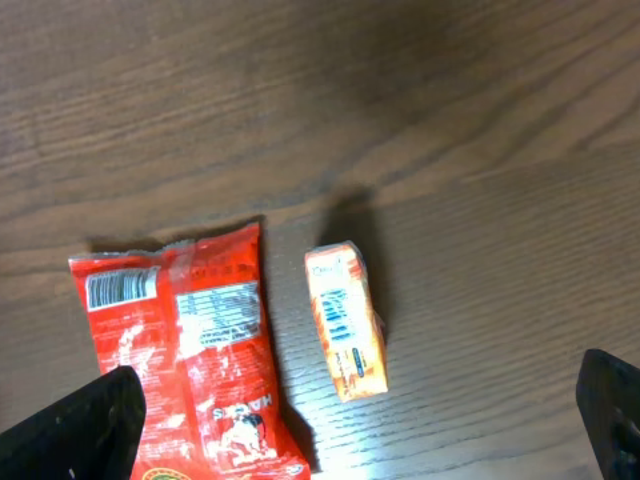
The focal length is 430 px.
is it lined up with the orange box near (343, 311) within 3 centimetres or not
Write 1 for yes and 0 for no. 0
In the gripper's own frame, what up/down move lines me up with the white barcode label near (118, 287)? down 5.1 centimetres
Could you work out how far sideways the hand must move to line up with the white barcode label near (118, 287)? left 12.7 centimetres
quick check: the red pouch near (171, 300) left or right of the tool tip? left
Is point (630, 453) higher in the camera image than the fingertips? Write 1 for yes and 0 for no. 0
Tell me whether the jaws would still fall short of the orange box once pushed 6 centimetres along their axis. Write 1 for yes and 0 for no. 1
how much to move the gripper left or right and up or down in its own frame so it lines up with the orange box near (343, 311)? left 0.4 centimetres, down 4.7 centimetres
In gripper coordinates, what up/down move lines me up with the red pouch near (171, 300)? down 5.6 centimetres
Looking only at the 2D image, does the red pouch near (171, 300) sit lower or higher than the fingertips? higher
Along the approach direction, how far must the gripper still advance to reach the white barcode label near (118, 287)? 13.0 centimetres
